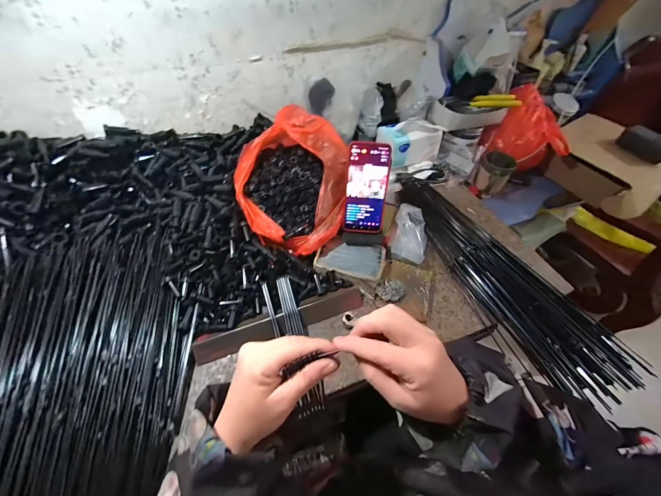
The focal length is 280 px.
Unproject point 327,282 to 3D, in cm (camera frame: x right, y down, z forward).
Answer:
(-0.5, 6.5, 52.2)

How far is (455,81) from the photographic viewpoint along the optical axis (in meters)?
0.81

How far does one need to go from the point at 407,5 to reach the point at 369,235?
0.58 meters

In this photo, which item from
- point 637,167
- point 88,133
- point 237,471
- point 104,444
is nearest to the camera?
point 237,471

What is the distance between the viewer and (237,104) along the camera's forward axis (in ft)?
2.28

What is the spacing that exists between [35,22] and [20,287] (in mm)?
449

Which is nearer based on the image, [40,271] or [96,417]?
[96,417]

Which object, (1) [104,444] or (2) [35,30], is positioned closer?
(1) [104,444]

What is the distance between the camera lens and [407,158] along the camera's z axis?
0.73 meters

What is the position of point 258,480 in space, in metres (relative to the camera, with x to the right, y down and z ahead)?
(-0.060, 0.193, 0.231)

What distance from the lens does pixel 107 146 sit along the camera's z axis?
589mm

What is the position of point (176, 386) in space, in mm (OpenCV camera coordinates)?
(-223, 200, 402)

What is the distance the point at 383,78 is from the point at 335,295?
0.64 meters

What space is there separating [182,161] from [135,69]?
192mm

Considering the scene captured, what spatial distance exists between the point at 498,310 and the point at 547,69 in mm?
899

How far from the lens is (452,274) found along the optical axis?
567 mm

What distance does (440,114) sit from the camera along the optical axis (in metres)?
0.75

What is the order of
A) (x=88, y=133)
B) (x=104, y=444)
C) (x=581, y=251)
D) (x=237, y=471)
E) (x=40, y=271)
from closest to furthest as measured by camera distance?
(x=237, y=471) → (x=104, y=444) → (x=40, y=271) → (x=88, y=133) → (x=581, y=251)

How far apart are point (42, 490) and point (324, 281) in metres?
0.43

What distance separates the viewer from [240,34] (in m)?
0.59

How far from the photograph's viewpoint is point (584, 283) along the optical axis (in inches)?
48.85

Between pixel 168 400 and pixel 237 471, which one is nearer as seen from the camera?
pixel 237 471

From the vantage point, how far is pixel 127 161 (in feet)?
2.06
